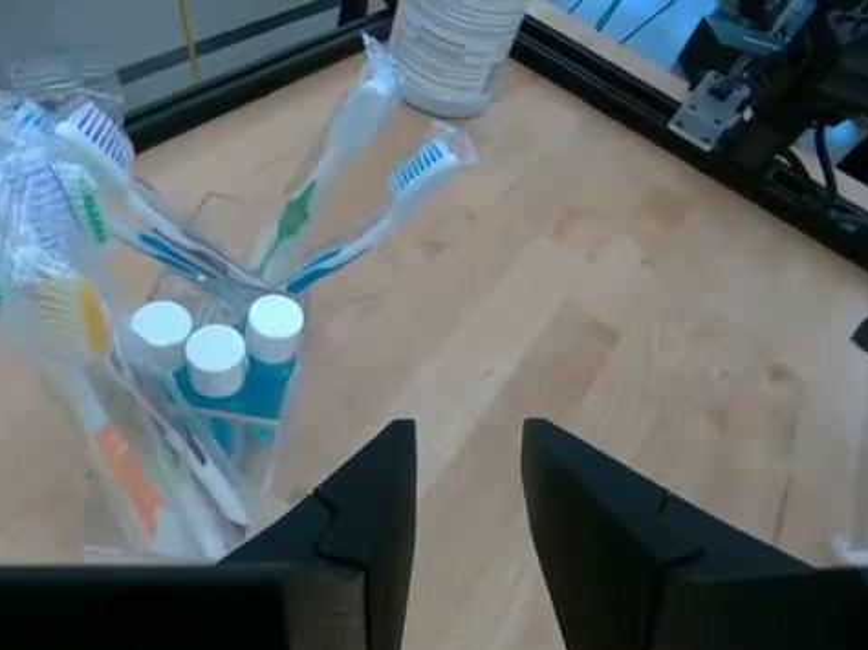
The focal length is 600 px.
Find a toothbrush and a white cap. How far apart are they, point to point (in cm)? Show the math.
Toothbrush: at (425, 173), depth ≈ 21.5 cm
White cap: at (273, 314), depth ≈ 24.2 cm
Gap in the image plane ≈ 7.9 cm
Depth gap = 24.2 - 21.5 = 2.7 cm
Total distance = sqrt(gap in the image plane^2 + depth gap^2) = sqrt(7.9^2 + 2.7^2) = 8.3 cm
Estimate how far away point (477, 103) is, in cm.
53.2
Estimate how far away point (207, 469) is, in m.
0.22
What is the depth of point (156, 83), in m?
1.77
